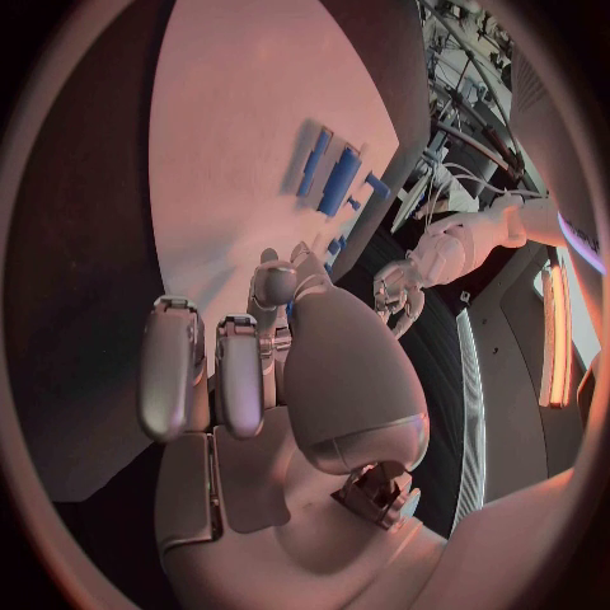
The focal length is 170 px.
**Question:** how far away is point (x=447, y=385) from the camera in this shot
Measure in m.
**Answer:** 1.305 m.

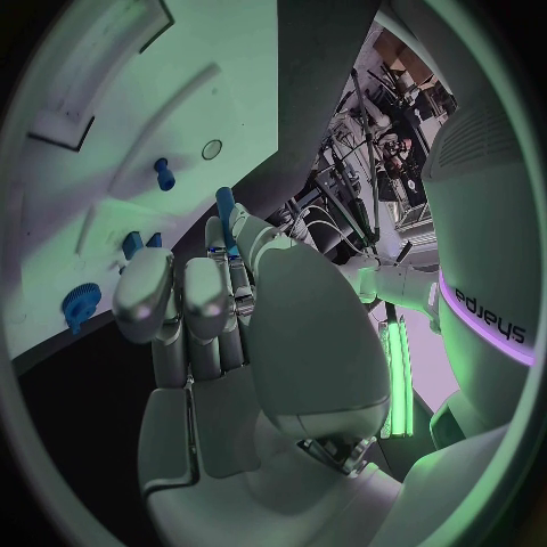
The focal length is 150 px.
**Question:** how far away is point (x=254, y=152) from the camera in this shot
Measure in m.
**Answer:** 0.189 m.

